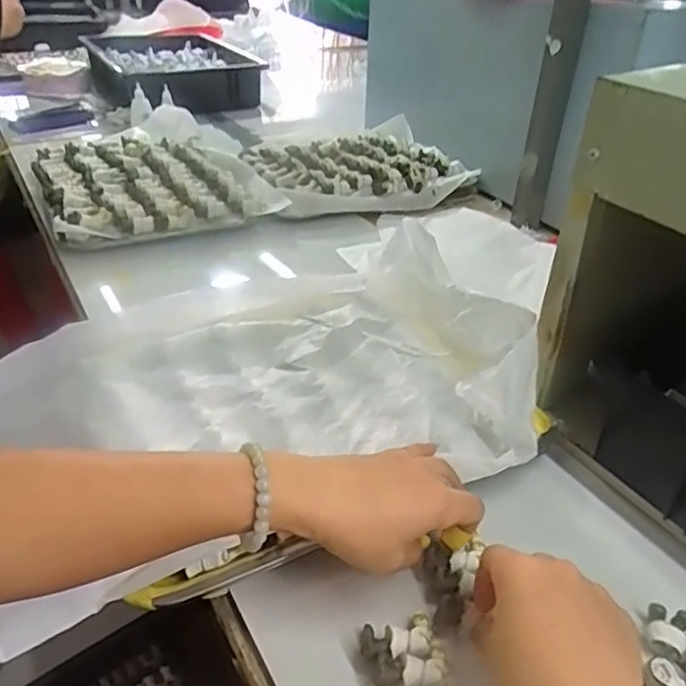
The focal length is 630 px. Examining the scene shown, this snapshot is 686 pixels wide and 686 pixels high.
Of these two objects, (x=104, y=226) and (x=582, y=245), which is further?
(x=104, y=226)

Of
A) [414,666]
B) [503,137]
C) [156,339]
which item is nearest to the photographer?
[414,666]

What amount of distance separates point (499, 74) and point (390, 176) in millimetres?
290

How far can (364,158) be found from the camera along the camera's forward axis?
994 mm

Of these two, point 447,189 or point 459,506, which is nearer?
point 459,506

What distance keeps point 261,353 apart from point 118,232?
33.5 centimetres

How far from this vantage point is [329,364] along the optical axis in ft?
1.82

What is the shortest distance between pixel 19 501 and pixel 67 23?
207.7cm

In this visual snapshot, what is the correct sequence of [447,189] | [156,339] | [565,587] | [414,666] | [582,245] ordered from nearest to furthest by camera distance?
[565,587] → [414,666] → [582,245] → [156,339] → [447,189]

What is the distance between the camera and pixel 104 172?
0.90 meters

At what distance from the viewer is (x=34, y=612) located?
1.158 ft

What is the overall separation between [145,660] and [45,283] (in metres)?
0.98

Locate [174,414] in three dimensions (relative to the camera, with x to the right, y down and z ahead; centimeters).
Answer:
(-13.4, 5.7, 50.2)

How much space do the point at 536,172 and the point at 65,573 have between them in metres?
0.76

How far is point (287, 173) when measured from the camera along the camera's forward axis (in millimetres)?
919

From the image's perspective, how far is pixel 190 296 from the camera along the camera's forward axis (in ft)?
1.99

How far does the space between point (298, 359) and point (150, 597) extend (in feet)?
0.80

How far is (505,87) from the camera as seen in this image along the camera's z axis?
1.05m

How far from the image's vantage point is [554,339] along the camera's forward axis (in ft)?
1.65

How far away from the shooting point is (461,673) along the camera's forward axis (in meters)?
0.36

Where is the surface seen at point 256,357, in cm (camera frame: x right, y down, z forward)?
(-7.7, 1.3, 55.9)

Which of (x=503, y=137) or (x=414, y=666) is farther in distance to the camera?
(x=503, y=137)

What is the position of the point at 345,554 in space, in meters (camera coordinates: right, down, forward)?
(0.001, 0.116, 0.346)
